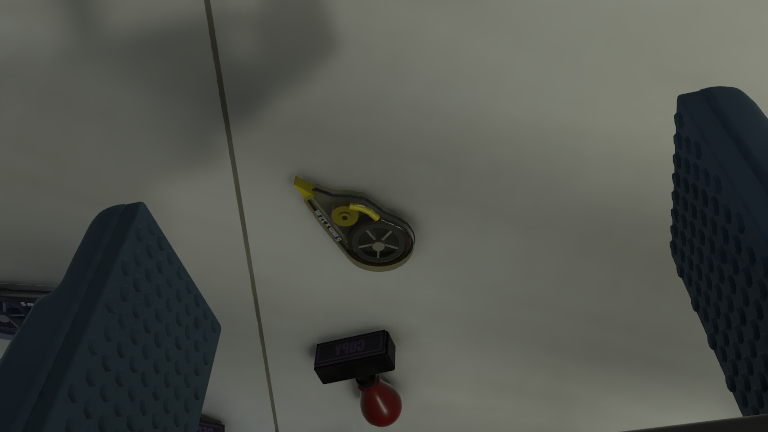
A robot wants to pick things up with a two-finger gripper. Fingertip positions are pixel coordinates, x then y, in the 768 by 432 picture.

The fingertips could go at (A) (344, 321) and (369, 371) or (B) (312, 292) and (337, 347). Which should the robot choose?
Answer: A

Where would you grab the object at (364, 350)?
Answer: [[300, 357], [411, 339]]

